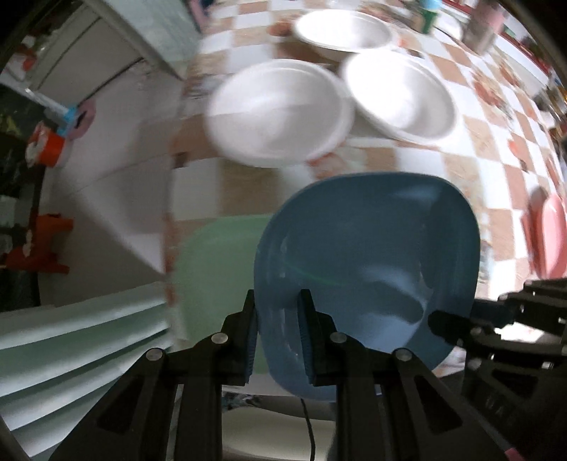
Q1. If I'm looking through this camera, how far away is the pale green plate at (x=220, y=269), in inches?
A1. 9.2 in

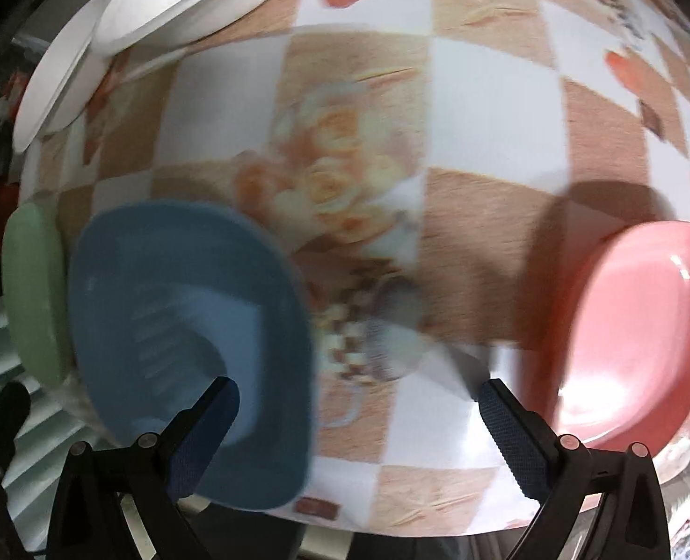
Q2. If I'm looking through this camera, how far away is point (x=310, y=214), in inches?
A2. 4.1 in

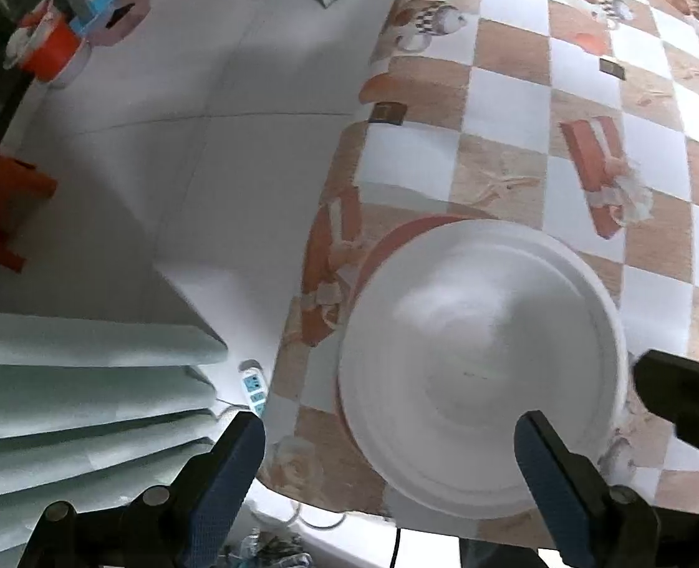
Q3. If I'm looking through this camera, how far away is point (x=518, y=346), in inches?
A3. 8.0 in

